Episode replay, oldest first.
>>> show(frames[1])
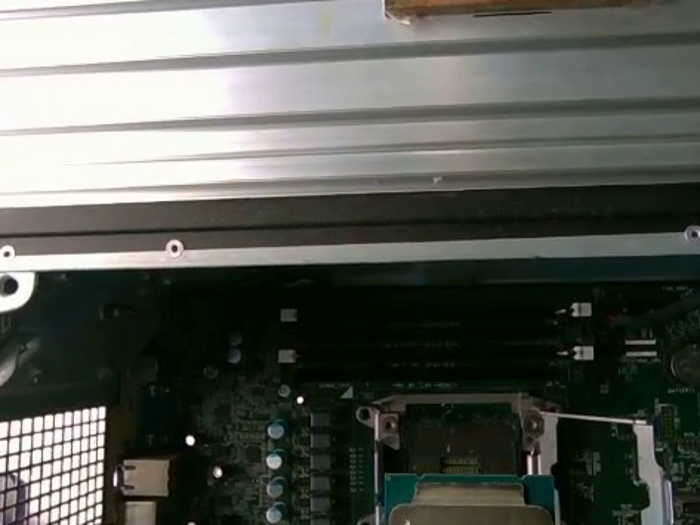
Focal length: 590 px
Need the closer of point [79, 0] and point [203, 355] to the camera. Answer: Point [203, 355]
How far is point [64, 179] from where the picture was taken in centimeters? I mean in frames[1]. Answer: About 36.1 cm
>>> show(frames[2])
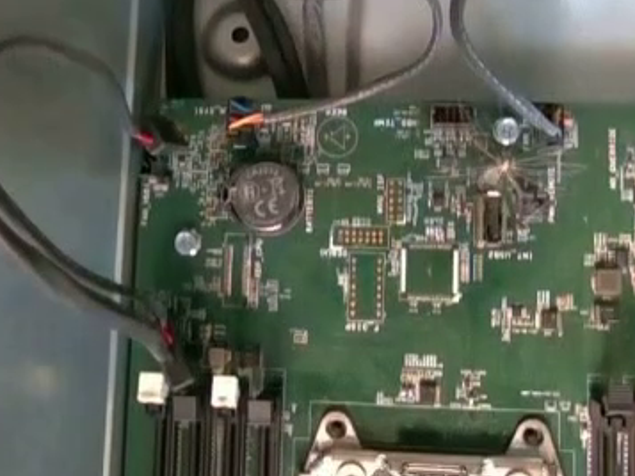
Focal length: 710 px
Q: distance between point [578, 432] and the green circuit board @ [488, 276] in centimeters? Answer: About 5.0 cm
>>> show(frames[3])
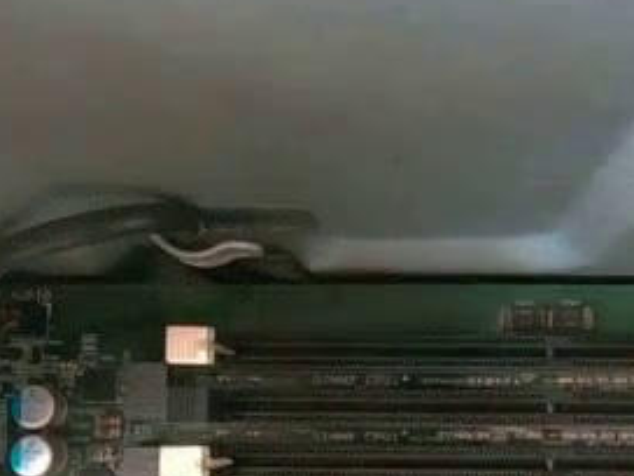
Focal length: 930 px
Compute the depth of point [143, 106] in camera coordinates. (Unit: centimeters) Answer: About 9.9 cm
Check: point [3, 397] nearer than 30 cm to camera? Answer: Yes
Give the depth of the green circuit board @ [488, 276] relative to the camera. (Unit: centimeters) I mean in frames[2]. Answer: About 20.6 cm
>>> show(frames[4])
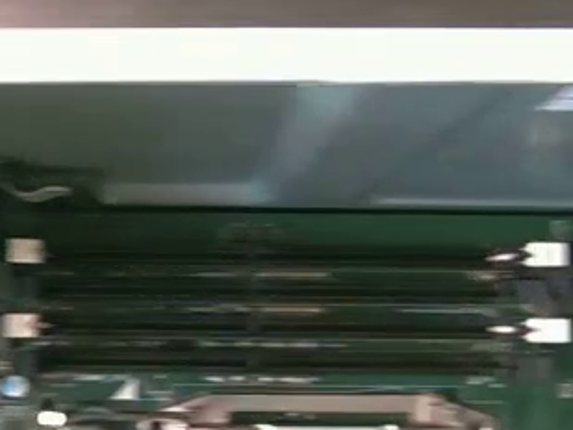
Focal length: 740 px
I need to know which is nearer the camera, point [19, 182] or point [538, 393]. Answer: Point [19, 182]
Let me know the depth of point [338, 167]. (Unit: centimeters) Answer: About 17.1 cm
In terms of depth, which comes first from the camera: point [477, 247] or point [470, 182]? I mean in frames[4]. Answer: Point [470, 182]
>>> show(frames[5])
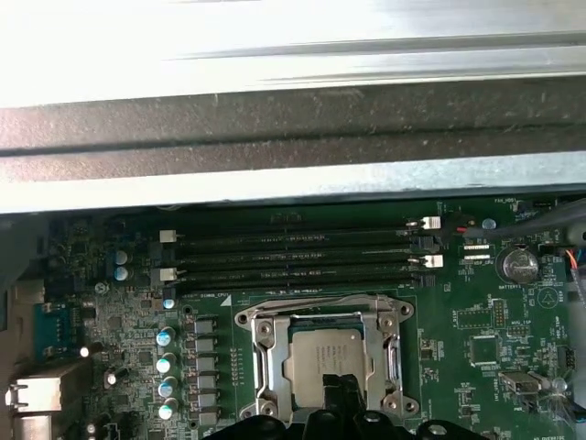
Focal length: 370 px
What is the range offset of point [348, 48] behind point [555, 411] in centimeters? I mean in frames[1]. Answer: About 6.7 cm
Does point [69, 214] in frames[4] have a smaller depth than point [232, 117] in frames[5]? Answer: No
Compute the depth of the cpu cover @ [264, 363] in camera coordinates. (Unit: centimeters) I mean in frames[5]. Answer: About 20.4 cm
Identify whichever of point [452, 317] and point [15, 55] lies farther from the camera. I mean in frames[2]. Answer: Point [452, 317]
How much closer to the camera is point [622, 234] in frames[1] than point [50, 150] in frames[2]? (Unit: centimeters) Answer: 2.2 cm
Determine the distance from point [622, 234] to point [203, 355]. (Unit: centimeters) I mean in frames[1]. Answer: About 22.9 cm
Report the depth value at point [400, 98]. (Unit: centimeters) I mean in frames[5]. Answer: About 6.1 cm
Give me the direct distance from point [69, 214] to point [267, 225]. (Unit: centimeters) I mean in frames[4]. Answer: About 5.8 cm
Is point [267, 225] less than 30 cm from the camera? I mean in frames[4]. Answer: Yes
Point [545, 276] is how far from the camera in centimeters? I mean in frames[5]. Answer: About 21.1 cm
